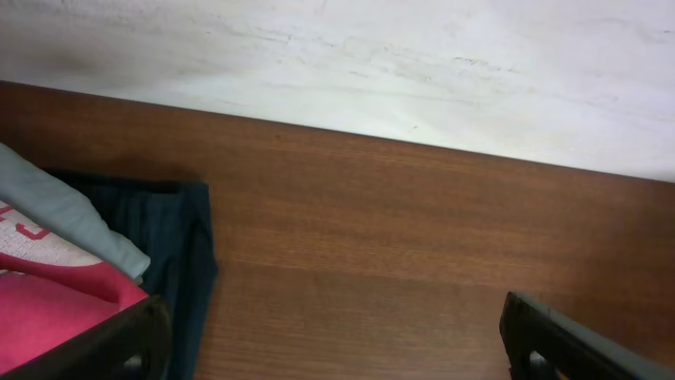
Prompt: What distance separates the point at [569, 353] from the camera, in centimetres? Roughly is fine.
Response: 7 cm

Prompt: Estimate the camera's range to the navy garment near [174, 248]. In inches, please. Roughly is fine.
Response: 12 in

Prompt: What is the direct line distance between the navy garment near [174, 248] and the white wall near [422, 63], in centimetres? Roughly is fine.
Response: 25 cm

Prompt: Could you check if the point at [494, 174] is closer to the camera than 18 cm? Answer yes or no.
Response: no

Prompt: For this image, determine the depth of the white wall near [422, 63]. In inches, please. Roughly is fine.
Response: 10 in

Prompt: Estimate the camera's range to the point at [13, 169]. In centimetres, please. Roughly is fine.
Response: 24 cm

